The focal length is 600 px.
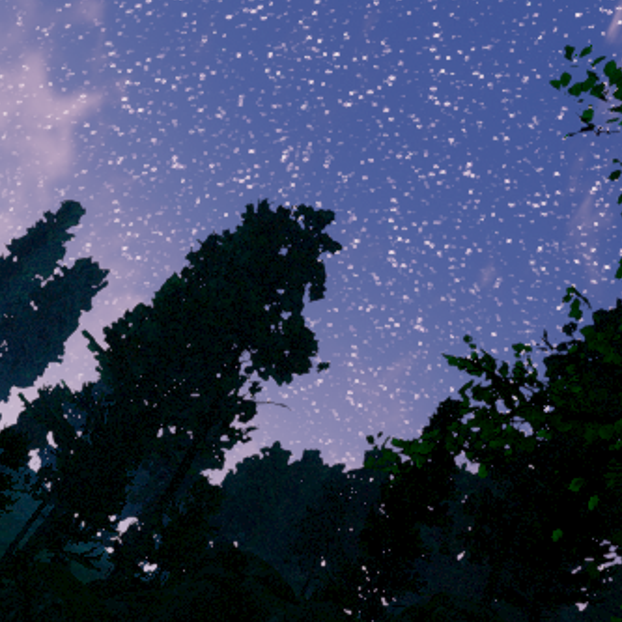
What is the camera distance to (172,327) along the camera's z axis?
73.6 m

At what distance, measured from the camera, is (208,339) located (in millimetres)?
72580

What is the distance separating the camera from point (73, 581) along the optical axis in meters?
19.1

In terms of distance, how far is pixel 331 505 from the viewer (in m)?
76.6

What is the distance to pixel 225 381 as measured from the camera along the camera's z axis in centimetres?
6617

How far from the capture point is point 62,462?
61549 mm

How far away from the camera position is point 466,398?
222 inches

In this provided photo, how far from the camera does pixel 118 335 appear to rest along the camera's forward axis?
7556 centimetres
